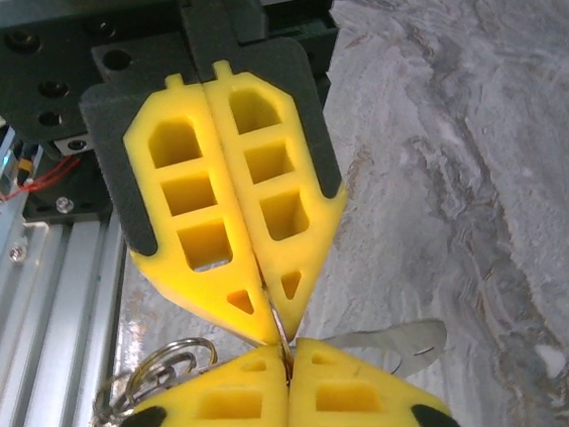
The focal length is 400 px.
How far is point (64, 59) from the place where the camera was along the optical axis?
0.092 meters

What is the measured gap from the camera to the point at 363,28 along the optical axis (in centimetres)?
52.5

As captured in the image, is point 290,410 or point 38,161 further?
point 38,161

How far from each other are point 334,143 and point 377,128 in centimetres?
5.2

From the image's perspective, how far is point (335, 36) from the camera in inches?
4.93

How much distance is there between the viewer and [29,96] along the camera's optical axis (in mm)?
98

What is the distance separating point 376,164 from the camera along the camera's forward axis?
14.69 inches

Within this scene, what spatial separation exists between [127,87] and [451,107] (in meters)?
0.414

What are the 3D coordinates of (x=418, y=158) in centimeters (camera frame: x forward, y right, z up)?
(37.8, 12.8, 5.2)

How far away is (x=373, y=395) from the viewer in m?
0.068

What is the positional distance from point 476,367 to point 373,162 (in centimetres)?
19.4

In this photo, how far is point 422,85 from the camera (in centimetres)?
45.1

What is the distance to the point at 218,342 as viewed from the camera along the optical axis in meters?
0.268

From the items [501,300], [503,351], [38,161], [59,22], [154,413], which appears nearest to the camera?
[154,413]

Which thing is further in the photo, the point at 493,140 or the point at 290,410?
the point at 493,140

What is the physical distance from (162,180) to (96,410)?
224 mm

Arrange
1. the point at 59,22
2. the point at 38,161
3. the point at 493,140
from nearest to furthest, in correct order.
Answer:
the point at 59,22, the point at 38,161, the point at 493,140

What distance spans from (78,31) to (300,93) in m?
0.052

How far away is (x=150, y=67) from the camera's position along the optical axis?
8.8cm

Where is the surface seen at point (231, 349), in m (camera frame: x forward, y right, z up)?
(0.266, -0.036, -0.092)

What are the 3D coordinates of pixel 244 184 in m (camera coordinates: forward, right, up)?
(0.088, -0.009, 0.006)

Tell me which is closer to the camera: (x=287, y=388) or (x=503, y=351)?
(x=287, y=388)

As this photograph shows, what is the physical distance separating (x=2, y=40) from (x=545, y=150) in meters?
0.442
